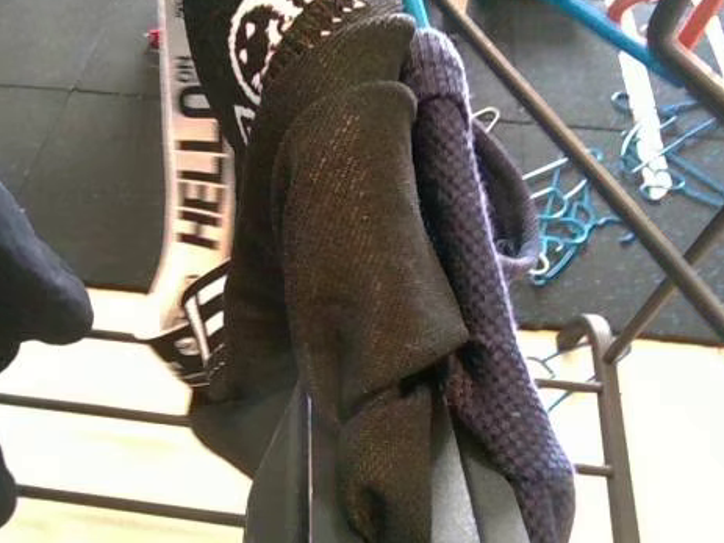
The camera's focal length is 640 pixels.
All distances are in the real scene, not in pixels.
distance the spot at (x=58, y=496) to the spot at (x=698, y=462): 86.5 centimeters.
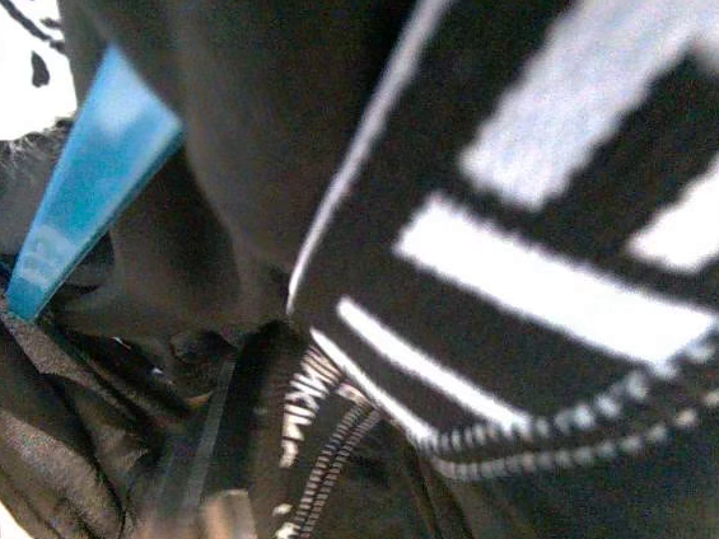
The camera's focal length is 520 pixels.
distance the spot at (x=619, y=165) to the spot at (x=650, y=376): 3.4 centimeters.
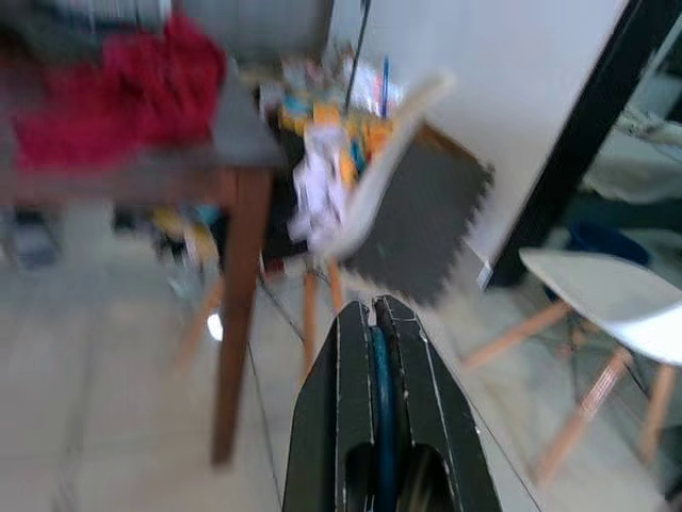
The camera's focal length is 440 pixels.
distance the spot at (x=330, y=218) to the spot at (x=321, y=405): 68.9 centimeters.
